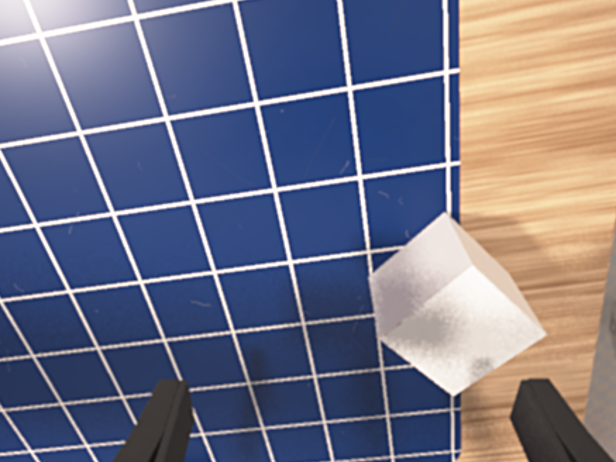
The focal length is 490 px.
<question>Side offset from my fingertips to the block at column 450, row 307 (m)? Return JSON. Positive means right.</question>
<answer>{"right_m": 0.035}</answer>
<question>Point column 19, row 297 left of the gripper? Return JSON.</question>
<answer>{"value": true}</answer>
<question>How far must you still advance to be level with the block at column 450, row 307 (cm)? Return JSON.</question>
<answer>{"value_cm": 4.3}</answer>
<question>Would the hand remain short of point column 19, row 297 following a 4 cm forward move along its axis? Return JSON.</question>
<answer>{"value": true}</answer>
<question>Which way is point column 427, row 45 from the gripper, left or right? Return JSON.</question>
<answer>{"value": "right"}</answer>
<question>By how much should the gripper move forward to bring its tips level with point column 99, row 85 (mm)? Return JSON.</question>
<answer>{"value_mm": 86}</answer>
